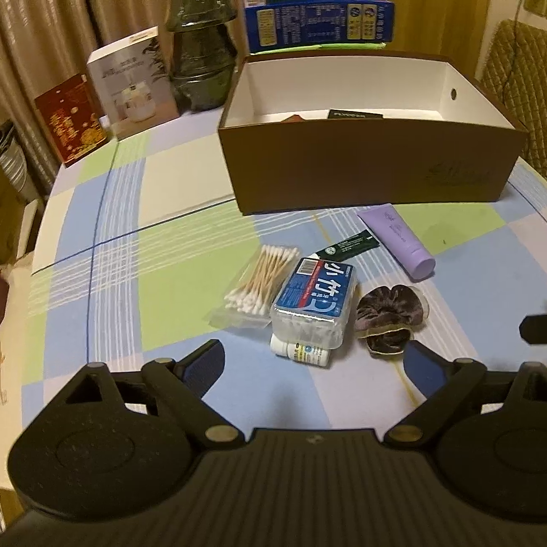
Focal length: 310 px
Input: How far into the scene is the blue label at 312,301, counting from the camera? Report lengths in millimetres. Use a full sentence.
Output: Measured from the camera, the blue label at 312,301 is 234 millimetres away.
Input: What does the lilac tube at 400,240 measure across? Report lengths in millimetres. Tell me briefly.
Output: The lilac tube at 400,240 has a width of 33 millimetres.
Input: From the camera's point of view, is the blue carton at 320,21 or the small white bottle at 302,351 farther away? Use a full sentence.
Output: Between the blue carton at 320,21 and the small white bottle at 302,351, the one that lies farther from the camera is the blue carton.
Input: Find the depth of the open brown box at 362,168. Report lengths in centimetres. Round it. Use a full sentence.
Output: From the viewpoint of this photo, the open brown box at 362,168 is 32 centimetres away.
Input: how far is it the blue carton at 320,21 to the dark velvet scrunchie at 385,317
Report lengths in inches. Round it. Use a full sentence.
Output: The blue carton at 320,21 and the dark velvet scrunchie at 385,317 sit about 21 inches from each other.
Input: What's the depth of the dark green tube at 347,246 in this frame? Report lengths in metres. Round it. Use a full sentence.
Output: The estimated depth of the dark green tube at 347,246 from the camera is 0.32 metres.
